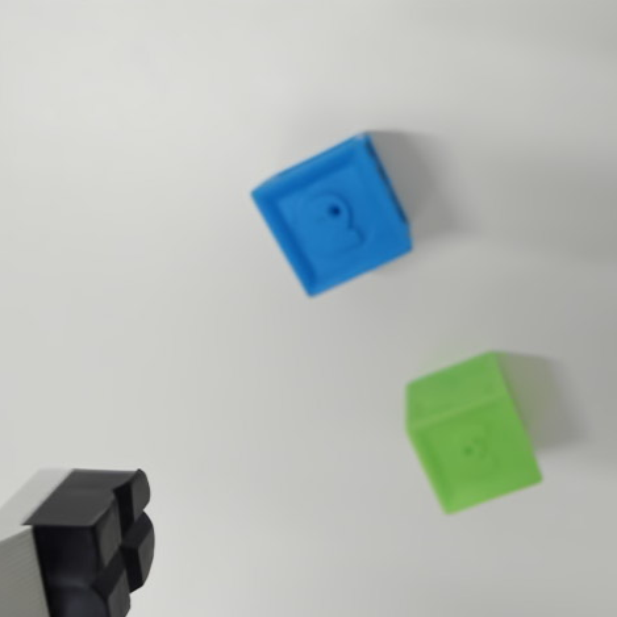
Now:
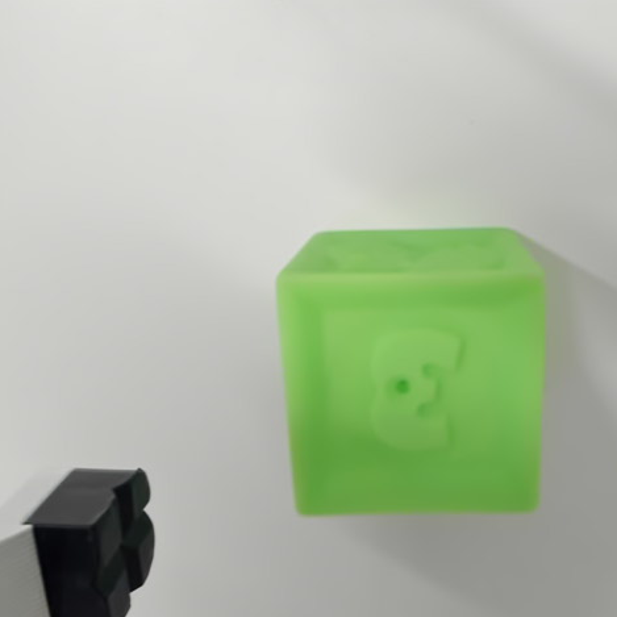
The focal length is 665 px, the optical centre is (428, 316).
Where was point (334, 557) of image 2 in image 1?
[470, 527]
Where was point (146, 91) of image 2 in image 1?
[313, 354]
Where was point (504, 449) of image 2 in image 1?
[519, 461]
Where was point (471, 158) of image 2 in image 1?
[464, 328]
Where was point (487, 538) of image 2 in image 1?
[541, 493]
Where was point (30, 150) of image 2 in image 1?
[272, 396]
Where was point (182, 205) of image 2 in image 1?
[344, 395]
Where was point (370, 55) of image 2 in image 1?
[403, 305]
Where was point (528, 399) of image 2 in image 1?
[520, 438]
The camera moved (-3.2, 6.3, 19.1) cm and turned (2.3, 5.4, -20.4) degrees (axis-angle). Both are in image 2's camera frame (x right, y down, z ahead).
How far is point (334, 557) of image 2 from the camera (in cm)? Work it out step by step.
Match in image 1: (470, 527)
Lens distortion: small
Without the rotation = (470, 527) rotated by (-2.3, -5.4, 20.4) degrees = (326, 547)
Shift in y = 547 - 557 = -10 px
Pixels from centre = 547 - 316 = 231 px
Depth = (focal length · move down - pixels from centre · move ahead) / shift = (665 · 6.3 - 231 · 19.1) / (-10) = (4189.5 - 4412.1) / (-10) = -222.6 / (-10) = 22.3 cm
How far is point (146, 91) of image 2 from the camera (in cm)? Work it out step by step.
Match in image 1: (313, 354)
Lens distortion: small
Without the rotation = (313, 354) rotated by (-2.3, -5.4, 20.4) degrees = (237, 327)
Shift in y = 327 - 91 = 236 px
Pixels from centre = 327 - 316 = 11 px
Depth = (focal length · move down - pixels from centre · move ahead) / shift = (665 · 6.3 - 11 · 19.1) / 236 = (4189.5 - 210.1) / 236 = 3979.4 / 236 = 16.9 cm
